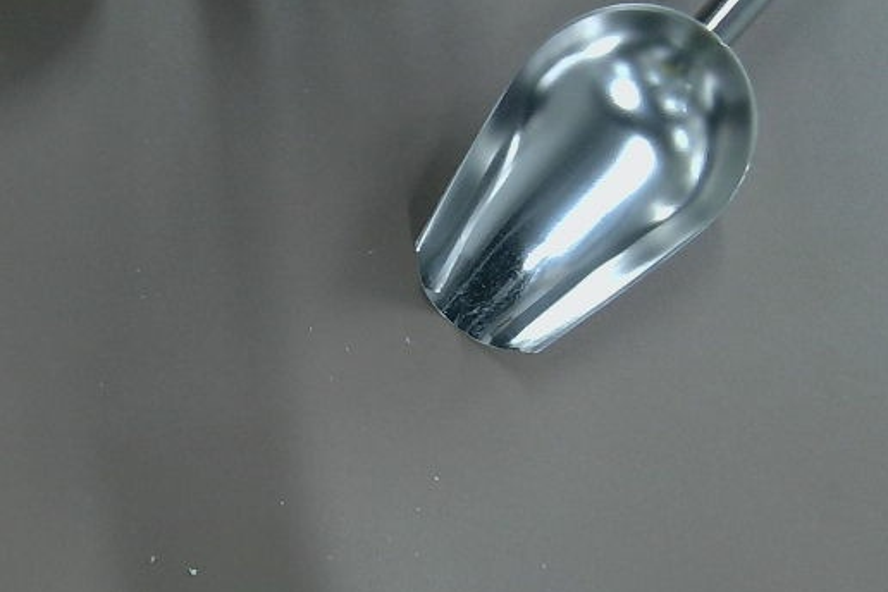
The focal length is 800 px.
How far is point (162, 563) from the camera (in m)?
0.367
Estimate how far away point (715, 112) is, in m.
0.322
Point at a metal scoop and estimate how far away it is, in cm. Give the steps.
Position in the image: (585, 183)
Edges: (535, 53), (725, 202)
Size in pixels = √((725 − 535)² + (202 − 53)²) = 241 px
Actual size ≈ 9.8 cm
Depth = focal length × actual size / size in pixels = 800 × 9.8 / 241 = 32.5 cm
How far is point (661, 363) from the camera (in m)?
0.357
